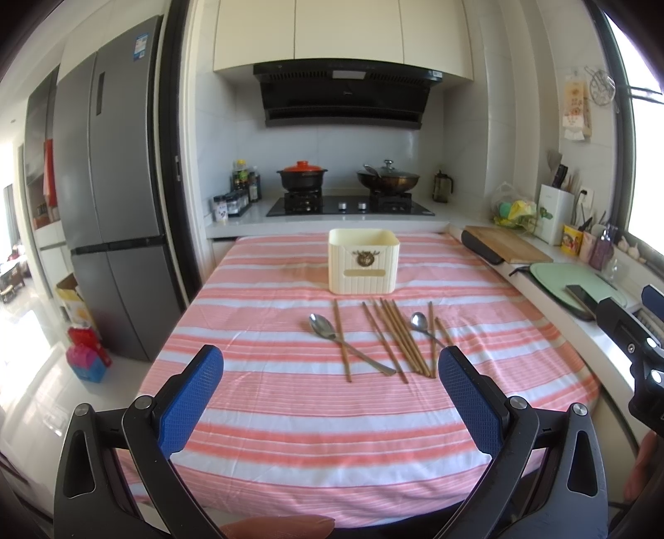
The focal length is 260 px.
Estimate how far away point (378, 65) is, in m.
0.87
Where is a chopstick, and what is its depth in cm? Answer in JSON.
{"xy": [372, 321], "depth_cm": 51.9}
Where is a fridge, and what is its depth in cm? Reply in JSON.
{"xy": [123, 263], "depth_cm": 95.8}
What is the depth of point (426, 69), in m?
0.86
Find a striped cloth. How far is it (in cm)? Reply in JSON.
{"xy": [286, 438], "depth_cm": 28.6}
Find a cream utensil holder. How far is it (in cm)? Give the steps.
Pixel: (363, 257)
Edge pixels: (328, 261), (397, 261)
Apparent span = 397 - 328 = 69 px
True span ≈ 15.9 cm
Distance from the camera = focal length · true span / apparent span = 260 · 15.9 / 69 = 59.9 cm
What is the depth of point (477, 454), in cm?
23.6
